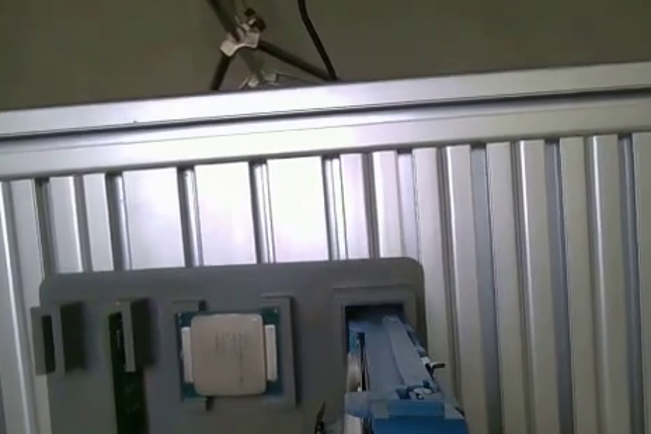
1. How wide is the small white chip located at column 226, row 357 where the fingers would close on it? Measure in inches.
Probably around 1.6 in.
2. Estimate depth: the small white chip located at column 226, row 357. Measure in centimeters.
Around 28.1 cm.
